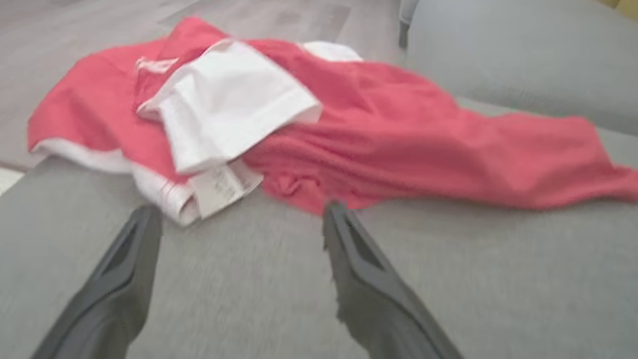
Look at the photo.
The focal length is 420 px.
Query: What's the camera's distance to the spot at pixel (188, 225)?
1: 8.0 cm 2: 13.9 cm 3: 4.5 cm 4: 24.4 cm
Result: 4
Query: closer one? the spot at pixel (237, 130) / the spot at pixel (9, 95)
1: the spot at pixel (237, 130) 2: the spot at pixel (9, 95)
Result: 1
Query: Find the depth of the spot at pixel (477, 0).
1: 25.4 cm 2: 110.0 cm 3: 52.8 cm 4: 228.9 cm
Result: 2
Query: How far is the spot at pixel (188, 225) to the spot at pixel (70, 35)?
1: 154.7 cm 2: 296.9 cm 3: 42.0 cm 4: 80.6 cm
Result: 1
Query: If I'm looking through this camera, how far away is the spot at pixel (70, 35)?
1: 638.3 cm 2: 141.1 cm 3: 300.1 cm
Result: 2
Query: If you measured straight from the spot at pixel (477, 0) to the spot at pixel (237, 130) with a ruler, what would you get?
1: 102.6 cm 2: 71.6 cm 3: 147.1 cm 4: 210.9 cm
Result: 1
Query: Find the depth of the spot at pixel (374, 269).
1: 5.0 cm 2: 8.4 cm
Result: 2
